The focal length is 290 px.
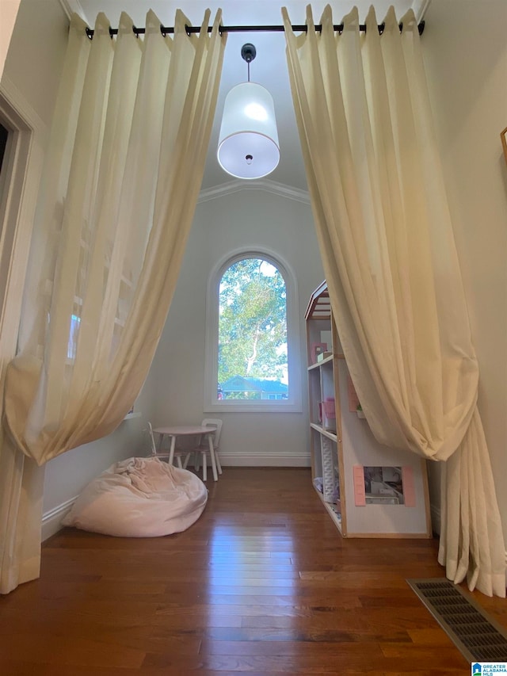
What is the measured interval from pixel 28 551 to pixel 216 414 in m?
2.16

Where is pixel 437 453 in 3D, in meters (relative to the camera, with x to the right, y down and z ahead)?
(0.76, 0.48, 1.22)

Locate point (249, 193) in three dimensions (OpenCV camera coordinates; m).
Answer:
(-0.05, -1.90, 3.88)

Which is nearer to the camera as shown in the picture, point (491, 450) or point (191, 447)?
point (491, 450)

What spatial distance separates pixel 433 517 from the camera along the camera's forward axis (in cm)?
169

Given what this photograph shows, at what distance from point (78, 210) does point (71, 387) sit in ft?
2.65

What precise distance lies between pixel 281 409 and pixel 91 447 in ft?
6.29

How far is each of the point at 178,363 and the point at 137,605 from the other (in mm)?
2521

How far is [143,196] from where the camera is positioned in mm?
1411

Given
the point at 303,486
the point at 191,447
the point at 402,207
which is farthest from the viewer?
the point at 191,447

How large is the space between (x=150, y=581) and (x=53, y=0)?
2.88 metres

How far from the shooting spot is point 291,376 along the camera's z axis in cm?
343

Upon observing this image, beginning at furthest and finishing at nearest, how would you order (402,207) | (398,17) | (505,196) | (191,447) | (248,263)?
1. (248,263)
2. (191,447)
3. (398,17)
4. (402,207)
5. (505,196)

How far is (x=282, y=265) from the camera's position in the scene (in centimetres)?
371

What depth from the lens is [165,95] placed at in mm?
1470

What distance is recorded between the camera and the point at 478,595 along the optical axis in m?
1.13

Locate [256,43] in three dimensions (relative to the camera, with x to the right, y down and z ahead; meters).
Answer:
(0.02, -2.19, 2.20)

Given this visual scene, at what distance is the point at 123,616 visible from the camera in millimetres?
1051

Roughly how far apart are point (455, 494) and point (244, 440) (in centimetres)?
231

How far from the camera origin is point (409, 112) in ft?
4.75

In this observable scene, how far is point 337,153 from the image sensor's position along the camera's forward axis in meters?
1.41

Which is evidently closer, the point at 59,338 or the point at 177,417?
the point at 59,338
